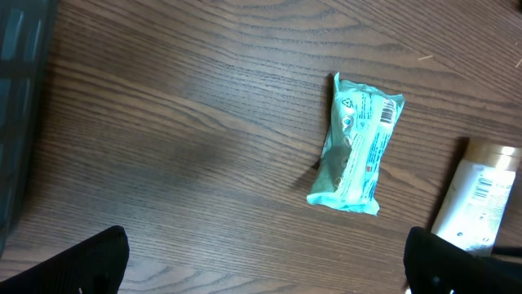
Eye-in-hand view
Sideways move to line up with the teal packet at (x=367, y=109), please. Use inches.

Right by 3.8 inches

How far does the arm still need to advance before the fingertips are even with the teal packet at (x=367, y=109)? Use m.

0.161 metres

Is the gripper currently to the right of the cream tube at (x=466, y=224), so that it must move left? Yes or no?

No

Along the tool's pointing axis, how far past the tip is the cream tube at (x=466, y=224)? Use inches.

6.5 inches

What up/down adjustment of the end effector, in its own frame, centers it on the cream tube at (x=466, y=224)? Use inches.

Down by 5.6 inches

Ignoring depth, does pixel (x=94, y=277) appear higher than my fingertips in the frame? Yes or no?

No

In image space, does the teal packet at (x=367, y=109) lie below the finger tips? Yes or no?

No

